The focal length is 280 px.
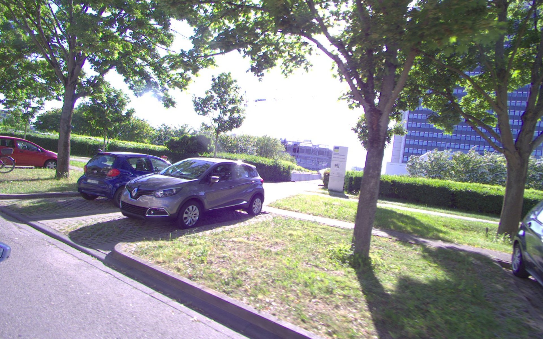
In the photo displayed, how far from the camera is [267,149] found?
2086 inches

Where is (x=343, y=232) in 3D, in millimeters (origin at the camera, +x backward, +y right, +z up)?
(-6928, 1757, -1338)

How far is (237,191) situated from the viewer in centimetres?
745

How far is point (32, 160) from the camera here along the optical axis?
13.5 meters

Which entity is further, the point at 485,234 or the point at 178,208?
the point at 485,234

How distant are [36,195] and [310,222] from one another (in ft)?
24.9

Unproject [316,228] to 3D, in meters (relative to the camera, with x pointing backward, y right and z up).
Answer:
(-7.12, 1.12, -1.26)

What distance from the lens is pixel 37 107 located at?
25244 mm

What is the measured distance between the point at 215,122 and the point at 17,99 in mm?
14863

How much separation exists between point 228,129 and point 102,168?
40.0ft

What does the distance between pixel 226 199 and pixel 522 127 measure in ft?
31.2

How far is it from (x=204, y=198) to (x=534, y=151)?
33.7 feet

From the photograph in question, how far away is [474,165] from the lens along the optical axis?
111 feet

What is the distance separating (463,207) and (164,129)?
42.3 m

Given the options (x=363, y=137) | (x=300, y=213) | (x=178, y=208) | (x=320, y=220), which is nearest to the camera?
(x=178, y=208)

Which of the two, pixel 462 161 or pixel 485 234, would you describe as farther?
pixel 462 161

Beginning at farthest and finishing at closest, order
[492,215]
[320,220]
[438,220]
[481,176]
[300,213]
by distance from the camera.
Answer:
[481,176], [492,215], [438,220], [300,213], [320,220]

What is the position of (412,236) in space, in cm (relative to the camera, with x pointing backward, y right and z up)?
(-729, 364, -151)

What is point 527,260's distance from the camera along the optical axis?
15.7ft

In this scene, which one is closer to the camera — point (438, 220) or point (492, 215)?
point (438, 220)

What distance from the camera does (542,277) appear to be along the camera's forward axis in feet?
14.5

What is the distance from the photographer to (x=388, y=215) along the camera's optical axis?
10168 mm

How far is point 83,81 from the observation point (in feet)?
44.4
